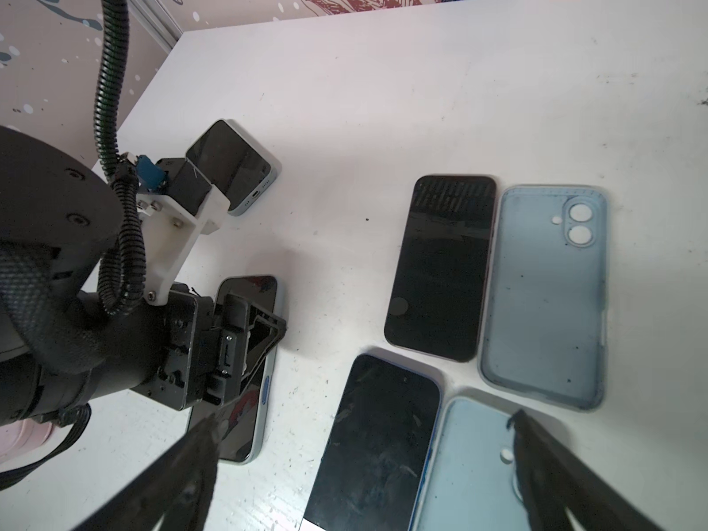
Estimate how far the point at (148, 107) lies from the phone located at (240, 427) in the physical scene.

about 0.537 meters

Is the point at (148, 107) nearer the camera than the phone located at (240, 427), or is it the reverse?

the phone located at (240, 427)

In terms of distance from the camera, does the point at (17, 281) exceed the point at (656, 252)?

no

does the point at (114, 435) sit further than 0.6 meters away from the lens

no

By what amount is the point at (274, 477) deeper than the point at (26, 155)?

about 0.120 meters

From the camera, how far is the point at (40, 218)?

about 0.105 meters

